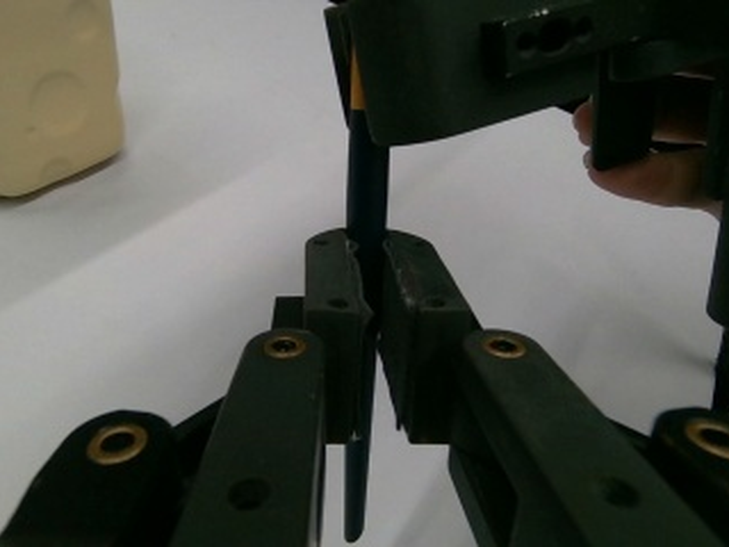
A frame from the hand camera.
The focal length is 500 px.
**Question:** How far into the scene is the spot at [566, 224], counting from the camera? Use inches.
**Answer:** around 12.7 in

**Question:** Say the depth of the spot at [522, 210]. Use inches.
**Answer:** around 12.7 in

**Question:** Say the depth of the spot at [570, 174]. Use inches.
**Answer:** around 14.5 in

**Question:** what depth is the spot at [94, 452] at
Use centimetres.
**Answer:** around 5.3 cm

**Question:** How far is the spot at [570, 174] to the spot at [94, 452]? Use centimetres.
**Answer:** around 37.5 cm

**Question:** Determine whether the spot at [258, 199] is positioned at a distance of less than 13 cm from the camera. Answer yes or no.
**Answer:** no

